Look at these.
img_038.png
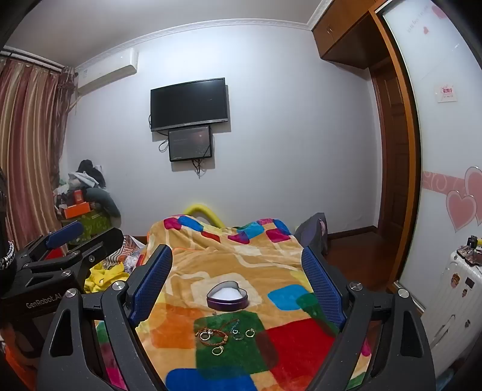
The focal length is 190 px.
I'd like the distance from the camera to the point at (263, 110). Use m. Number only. 1.58
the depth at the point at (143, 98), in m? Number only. 1.52
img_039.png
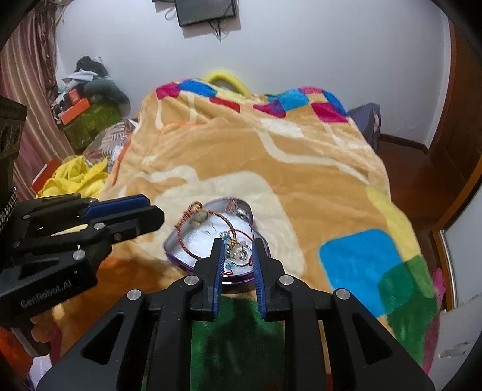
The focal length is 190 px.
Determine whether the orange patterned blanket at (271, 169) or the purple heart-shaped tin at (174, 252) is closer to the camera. purple heart-shaped tin
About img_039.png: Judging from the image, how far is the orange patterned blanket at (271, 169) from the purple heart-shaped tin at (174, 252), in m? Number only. 0.17
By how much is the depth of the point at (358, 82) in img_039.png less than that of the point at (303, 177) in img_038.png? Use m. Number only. 0.76
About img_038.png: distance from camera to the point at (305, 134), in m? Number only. 1.63
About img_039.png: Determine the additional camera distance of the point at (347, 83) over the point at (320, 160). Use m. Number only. 0.73
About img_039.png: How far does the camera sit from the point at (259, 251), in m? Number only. 0.11
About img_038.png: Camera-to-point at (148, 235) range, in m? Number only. 0.93
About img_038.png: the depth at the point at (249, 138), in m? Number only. 1.63
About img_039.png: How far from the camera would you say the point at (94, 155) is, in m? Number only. 0.82
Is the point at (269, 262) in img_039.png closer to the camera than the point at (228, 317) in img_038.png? yes
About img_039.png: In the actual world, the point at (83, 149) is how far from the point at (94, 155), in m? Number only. 0.79
